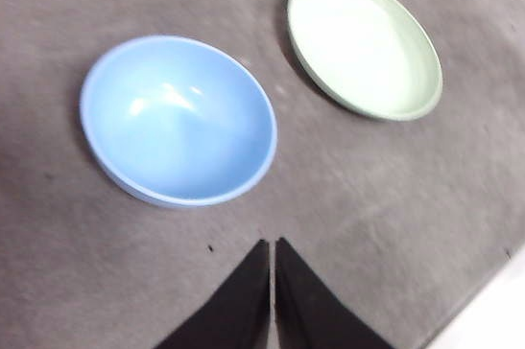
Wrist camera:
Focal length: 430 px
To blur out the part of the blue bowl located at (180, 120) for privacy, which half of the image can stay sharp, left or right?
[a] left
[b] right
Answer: [b]
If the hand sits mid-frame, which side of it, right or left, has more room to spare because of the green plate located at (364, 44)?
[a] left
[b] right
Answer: [a]
